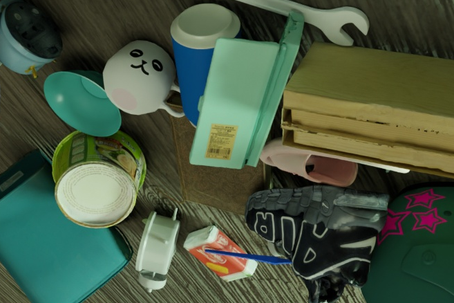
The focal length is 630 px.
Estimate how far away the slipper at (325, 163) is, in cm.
76.2
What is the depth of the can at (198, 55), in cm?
75.6
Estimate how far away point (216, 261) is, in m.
1.09
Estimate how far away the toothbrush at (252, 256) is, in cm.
105.8
